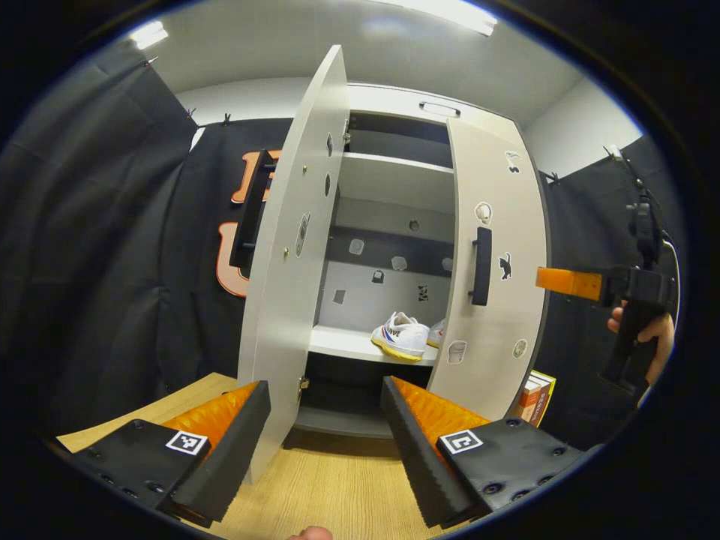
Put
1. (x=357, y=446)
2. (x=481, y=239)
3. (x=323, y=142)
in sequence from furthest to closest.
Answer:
(x=357, y=446), (x=481, y=239), (x=323, y=142)

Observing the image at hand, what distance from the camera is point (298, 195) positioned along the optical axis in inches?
8.52

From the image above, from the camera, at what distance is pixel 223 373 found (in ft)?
2.703

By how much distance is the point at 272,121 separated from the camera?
84.4cm

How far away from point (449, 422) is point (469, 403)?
40.4 centimetres

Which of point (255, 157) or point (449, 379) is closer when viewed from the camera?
point (449, 379)

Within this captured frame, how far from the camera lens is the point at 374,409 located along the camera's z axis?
1.603ft

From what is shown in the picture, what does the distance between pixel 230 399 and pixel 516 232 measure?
510 mm

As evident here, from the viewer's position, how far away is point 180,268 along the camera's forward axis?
0.744 meters

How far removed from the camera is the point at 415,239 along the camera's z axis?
0.732m

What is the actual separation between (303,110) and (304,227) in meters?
0.153

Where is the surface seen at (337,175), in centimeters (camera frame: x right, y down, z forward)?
(-4.0, -21.6, 44.5)

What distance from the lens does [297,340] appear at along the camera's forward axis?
1.026 feet

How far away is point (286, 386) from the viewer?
276 millimetres

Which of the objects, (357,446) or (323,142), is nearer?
(323,142)

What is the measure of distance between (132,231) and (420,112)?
0.992m

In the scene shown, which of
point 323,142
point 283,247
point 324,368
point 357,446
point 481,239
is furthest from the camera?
point 324,368

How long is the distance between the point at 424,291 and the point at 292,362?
1.701ft

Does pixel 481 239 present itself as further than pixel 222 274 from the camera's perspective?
No

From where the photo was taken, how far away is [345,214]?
742mm

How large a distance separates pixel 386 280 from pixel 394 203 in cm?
27.7

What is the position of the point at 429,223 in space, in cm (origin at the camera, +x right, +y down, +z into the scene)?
(22.5, -16.9, 73.3)

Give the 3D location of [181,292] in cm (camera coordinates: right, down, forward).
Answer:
(-70.2, 10.1, 75.3)
